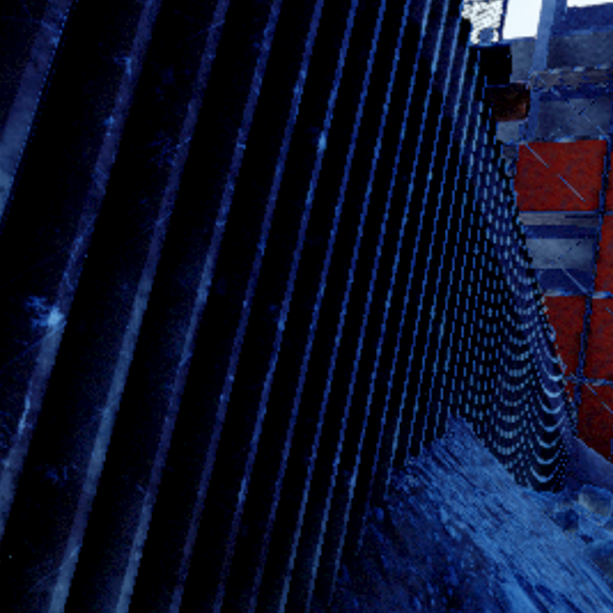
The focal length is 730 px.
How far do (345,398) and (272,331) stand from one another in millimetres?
1512

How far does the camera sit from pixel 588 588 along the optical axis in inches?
343

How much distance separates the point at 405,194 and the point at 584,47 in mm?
42130

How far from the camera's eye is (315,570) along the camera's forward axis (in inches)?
222

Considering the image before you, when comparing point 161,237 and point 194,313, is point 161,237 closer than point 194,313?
Yes

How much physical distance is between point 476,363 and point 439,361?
82.5 inches

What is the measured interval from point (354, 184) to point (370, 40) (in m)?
1.09

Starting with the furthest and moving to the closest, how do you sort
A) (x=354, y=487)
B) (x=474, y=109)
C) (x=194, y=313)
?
(x=474, y=109), (x=354, y=487), (x=194, y=313)

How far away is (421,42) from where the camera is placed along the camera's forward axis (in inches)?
277

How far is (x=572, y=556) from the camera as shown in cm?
930

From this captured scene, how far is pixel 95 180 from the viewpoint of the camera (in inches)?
116

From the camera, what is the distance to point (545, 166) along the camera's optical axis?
3920 cm

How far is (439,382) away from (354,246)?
347 cm

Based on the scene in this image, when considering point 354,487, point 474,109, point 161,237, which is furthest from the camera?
point 474,109

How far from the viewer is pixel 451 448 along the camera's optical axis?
9.10 metres

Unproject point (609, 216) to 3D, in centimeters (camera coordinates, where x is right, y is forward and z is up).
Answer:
(1327, 3723, 402)

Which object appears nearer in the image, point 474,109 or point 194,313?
point 194,313

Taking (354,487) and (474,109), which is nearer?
(354,487)

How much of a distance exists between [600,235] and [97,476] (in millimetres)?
38493

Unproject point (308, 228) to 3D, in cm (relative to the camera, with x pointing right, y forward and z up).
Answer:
(-3, 533, 55)

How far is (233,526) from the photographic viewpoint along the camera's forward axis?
14.2 ft

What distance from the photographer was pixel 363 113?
6.14m

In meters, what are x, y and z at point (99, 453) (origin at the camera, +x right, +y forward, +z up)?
(-0.92, 3.11, -0.65)
